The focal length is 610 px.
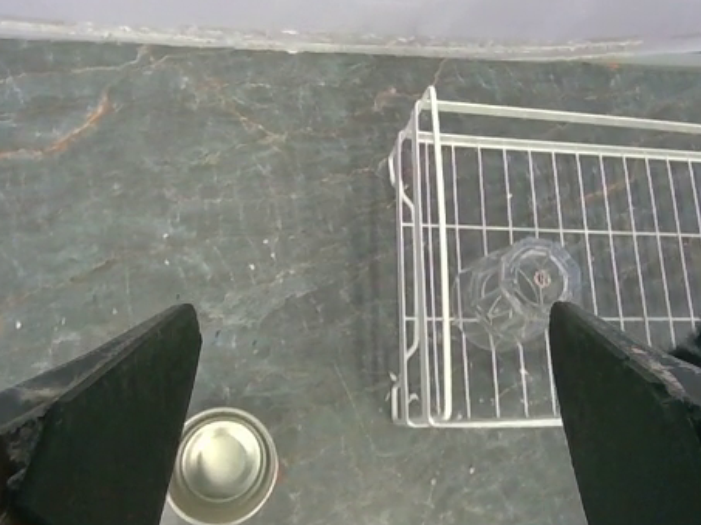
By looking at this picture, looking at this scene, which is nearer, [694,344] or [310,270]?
[694,344]

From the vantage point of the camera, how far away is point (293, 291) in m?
0.546

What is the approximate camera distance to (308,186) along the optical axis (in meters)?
0.574

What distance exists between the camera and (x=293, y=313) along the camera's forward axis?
1.773ft

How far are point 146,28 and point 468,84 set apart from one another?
1.080 feet

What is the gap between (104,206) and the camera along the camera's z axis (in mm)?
533

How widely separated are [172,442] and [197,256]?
41.9cm

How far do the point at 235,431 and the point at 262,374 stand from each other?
0.166 ft

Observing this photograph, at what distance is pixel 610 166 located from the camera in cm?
64.7

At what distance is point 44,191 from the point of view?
1.729 feet

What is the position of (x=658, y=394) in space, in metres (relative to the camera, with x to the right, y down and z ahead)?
(0.047, 0.020, 0.091)

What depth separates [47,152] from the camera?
536mm

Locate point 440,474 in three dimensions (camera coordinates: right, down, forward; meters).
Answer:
(0.079, 0.184, 0.528)

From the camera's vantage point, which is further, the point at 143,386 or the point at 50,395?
the point at 143,386

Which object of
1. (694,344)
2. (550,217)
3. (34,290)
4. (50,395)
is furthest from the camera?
(550,217)

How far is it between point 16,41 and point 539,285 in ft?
1.676

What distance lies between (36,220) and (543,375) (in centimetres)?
47.4

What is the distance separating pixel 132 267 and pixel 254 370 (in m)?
0.137

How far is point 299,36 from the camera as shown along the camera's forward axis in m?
0.603

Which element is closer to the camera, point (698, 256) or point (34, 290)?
point (34, 290)

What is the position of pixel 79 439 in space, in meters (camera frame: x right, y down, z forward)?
(-0.040, 0.026, 0.092)

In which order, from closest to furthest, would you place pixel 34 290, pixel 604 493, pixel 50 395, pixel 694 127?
pixel 50 395 < pixel 604 493 < pixel 34 290 < pixel 694 127

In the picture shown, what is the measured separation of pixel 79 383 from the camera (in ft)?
0.322
